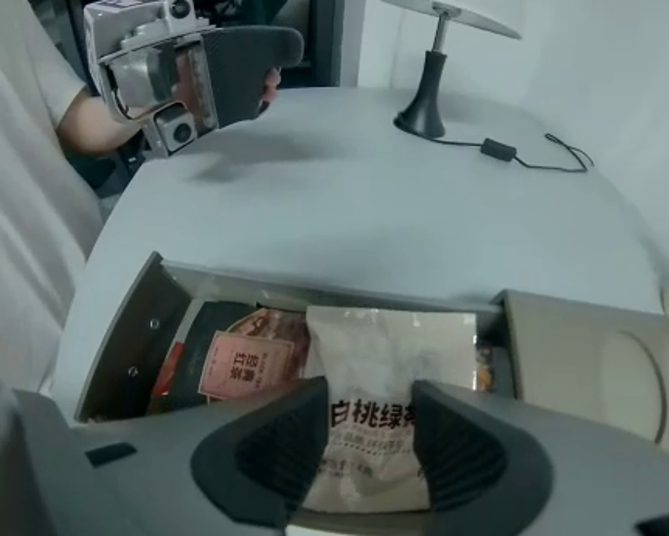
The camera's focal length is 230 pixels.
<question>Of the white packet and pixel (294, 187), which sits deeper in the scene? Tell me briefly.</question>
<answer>Pixel (294, 187) is deeper.</answer>
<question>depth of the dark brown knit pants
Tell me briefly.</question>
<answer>I can't find the dark brown knit pants in this picture.</answer>
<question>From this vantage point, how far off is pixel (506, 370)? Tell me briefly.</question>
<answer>Its depth is about 0.09m.</answer>
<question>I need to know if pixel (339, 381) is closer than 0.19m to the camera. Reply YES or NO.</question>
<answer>YES</answer>
